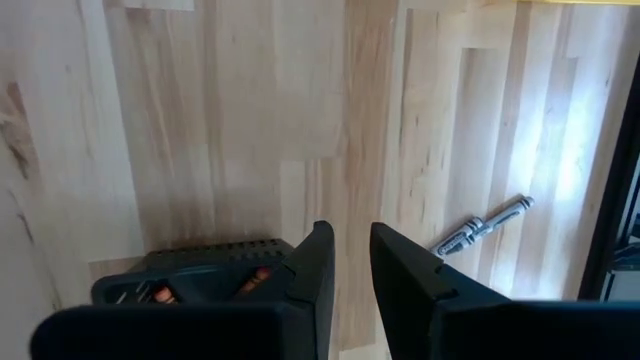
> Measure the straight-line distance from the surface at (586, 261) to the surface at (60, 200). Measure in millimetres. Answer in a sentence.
The segment joining the surface at (586, 261) and the surface at (60, 200) has a length of 463 mm.
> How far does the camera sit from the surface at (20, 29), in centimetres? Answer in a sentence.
Looking through the camera, the surface at (20, 29) is about 15.9 cm away.
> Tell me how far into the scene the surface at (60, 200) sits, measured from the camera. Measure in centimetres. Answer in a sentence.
The camera sees the surface at (60, 200) at a depth of 18.4 cm.
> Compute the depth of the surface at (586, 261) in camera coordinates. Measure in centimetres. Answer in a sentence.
Relative to the camera, the surface at (586, 261) sits at a depth of 34.1 cm.
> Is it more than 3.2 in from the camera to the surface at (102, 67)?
Yes.
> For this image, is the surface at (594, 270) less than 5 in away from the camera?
No.
